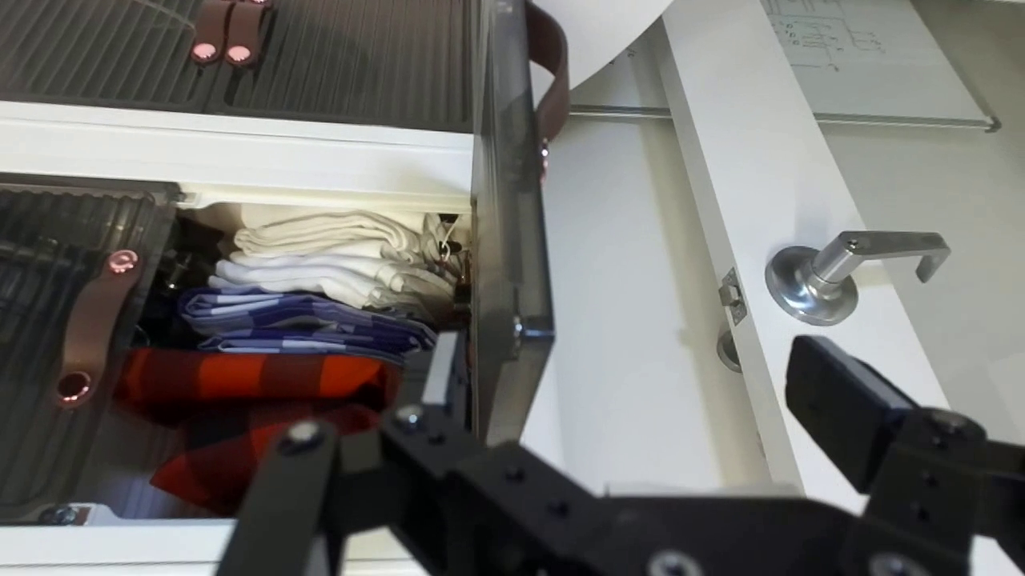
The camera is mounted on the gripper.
- Turning the picture 90 degrees clockwise into portrait, which half would hold the brown handle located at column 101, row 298, the top or bottom?
A. bottom B. top
- B. top
- Tapping the metal lever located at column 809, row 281 on its left edge sends it which way, away from the centre or toward the centre of the image?
A. away from the centre B. toward the centre
- A. away from the centre
- Scanning sideways across the image, starting from which edge, left or right, would the brown handle turn up later?
A. right B. left
- A. right
- If the robot kept only the left half of the image, would the metal lever still be visible?
A. no B. yes
- A. no
- If you ran a tape measure from the lens to each object, which of the metal lever or the brown handle would give the larger reading?
A. the metal lever B. the brown handle
- A. the metal lever
